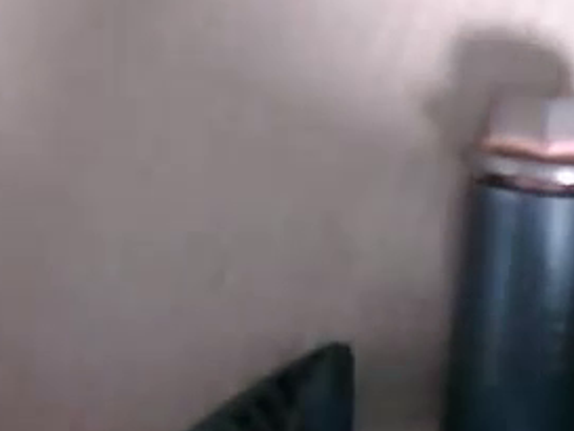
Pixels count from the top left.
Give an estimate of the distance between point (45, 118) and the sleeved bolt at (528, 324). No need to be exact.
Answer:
About 0.07 meters.
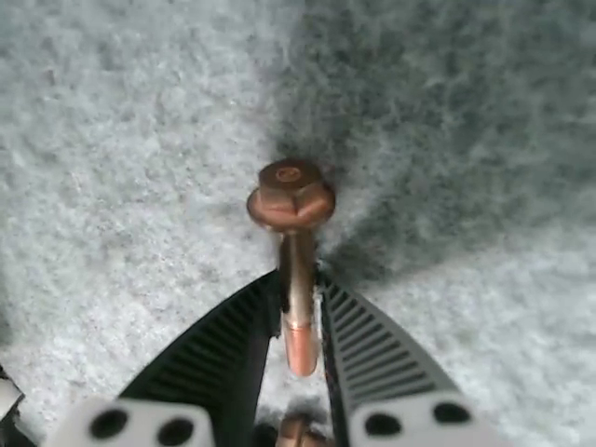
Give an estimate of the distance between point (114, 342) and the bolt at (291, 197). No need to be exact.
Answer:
About 0.11 meters.
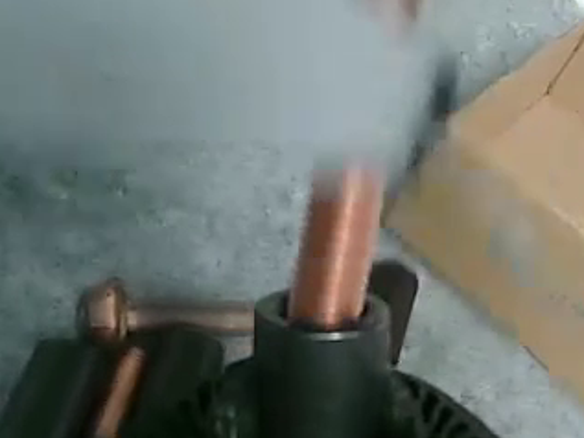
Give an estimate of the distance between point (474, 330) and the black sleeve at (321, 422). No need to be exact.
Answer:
About 0.17 meters.
